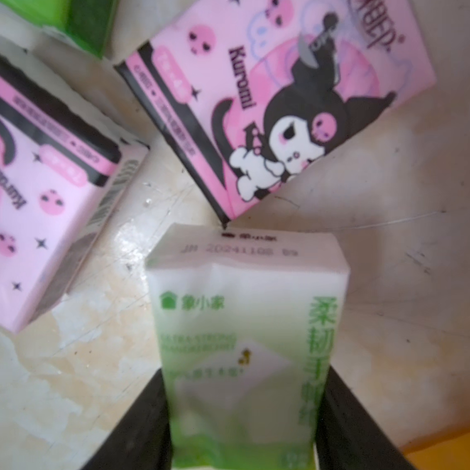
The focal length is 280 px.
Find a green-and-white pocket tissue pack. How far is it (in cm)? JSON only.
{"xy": [245, 311], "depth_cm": 7.4}
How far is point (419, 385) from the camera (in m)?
0.13
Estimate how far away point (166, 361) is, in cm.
7.7
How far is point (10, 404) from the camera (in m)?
0.13
